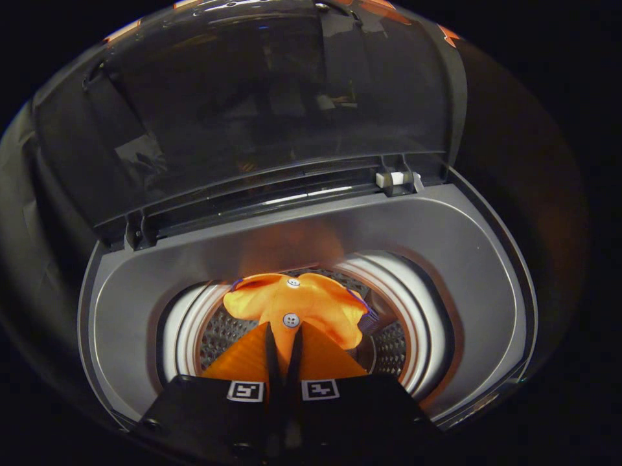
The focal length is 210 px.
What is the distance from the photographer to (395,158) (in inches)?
5.84

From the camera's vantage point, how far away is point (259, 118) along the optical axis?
0.380ft

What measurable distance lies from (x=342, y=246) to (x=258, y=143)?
10.7 cm

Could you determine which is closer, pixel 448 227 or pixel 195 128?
pixel 195 128

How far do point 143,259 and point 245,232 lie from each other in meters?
0.095

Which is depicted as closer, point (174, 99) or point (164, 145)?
point (174, 99)

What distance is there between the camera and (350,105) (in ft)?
0.385

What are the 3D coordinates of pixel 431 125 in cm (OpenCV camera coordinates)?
(10.2, -10.0, 13.0)

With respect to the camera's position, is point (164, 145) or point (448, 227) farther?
point (448, 227)

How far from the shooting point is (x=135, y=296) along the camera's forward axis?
13.3 cm

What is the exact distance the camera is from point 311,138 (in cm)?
13.3

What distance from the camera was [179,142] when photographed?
112 mm

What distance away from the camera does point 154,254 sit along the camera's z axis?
13.3cm

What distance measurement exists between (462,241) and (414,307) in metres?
0.075

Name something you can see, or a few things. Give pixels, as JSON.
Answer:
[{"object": "orange garment", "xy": [295, 304]}, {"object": "dark see-through lid", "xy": [266, 97]}, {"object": "washing machine drum", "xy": [218, 333]}, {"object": "white ring", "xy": [415, 317]}]

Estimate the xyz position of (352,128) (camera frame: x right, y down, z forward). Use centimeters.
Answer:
(3.1, -8.4, 13.1)

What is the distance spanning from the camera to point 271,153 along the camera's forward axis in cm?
13.5

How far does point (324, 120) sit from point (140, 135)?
0.130 meters
